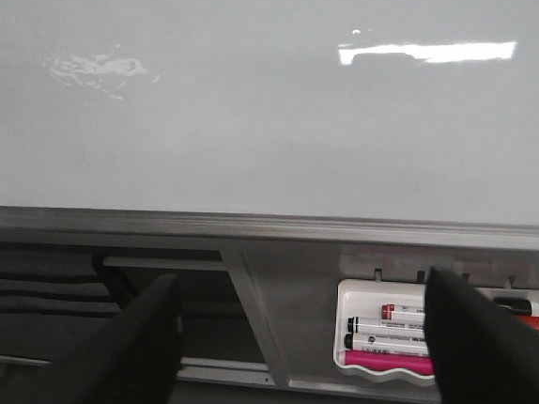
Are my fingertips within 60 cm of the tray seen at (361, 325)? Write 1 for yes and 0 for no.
1
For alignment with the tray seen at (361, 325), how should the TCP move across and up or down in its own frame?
5.8 cm right and 21.2 cm down
